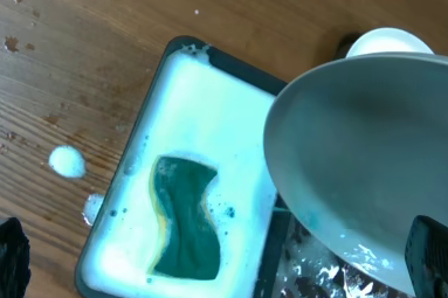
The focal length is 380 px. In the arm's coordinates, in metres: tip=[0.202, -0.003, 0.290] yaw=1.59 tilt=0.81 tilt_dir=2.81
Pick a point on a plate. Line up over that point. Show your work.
Plate: pixel (429, 161)
Going straight down, the gripper lands at: (111, 220)
Offset right in the image: about 0.152 m
Offset up in the image: about 0.035 m
Image right, in the arm's axes = (cos(yaw), sin(yaw)) = (cos(1.59), sin(1.59)) = (-0.019, 1.000)
Image up, in the arm's axes = (-sin(yaw), cos(yaw)) = (-1.000, -0.019)
Move = offset right * image right + offset up * image up = 0.152 * (-0.019, 1.000) + 0.035 * (-1.000, -0.019) = (-0.038, 0.151) m
Target = tip + move = (0.202, -0.003) + (-0.038, 0.151) = (0.164, 0.148) m
Distance to move = sqrt((-0.038)^2 + 0.151^2) = 0.156 m
Lined up before the move (within 0.02 m)? 0.156 >= 0.02, so no
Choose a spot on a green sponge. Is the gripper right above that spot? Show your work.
Green sponge: pixel (184, 220)
Going straight down, the gripper lands at: (111, 220)
Offset right in the image: about 0.072 m
Offset up in the image: about 0.001 m
Image right, in the arm's axes = (cos(yaw), sin(yaw)) = (cos(1.59), sin(1.59)) = (-0.019, 1.000)
Image up, in the arm's axes = (-sin(yaw), cos(yaw)) = (-1.000, -0.019)
Move = offset right * image right + offset up * image up = 0.072 * (-0.019, 1.000) + 0.001 * (-1.000, -0.019) = (-0.002, 0.072) m
Target = tip + move = (0.202, -0.003) + (-0.002, 0.072) = (0.200, 0.069) m
Distance to move = sqrt((-0.002)^2 + 0.072^2) = 0.072 m
Lined up (within 0.02 m)? 0.072 >= 0.02, so no
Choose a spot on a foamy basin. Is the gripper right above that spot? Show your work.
Foamy basin: pixel (183, 47)
Going straight down, the gripper lands at: (111, 220)
Offset right in the image: about 0.065 m
Offset up in the image: about 0.192 m
Image right, in the arm's axes = (cos(yaw), sin(yaw)) = (cos(1.59), sin(1.59)) = (-0.019, 1.000)
Image up, in the arm's axes = (-sin(yaw), cos(yaw)) = (-1.000, -0.019)
Move = offset right * image right + offset up * image up = 0.065 * (-0.019, 1.000) + 0.192 * (-1.000, -0.019) = (-0.193, 0.061) m
Target = tip + move = (0.202, -0.003) + (-0.193, 0.061) = (0.009, 0.058) m
Distance to move = sqrt((-0.193)^2 + 0.061^2) = 0.202 m
Lined up (within 0.02 m)? 0.202 >= 0.02, so no
